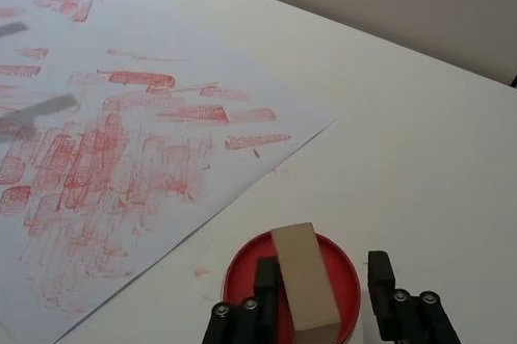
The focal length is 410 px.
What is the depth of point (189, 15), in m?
0.34
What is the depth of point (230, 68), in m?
0.31
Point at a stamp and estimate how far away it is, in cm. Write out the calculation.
Position in the image: (303, 280)
Endpoints: (285, 291), (329, 282)
Span in the image = √((329 − 285)² + (291 − 282)²) = 45 px
True span ≈ 1.8 cm
Depth = focal length × true span / span in the image = 410 × 1.8 / 45 = 16.4 cm
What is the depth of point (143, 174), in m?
0.24
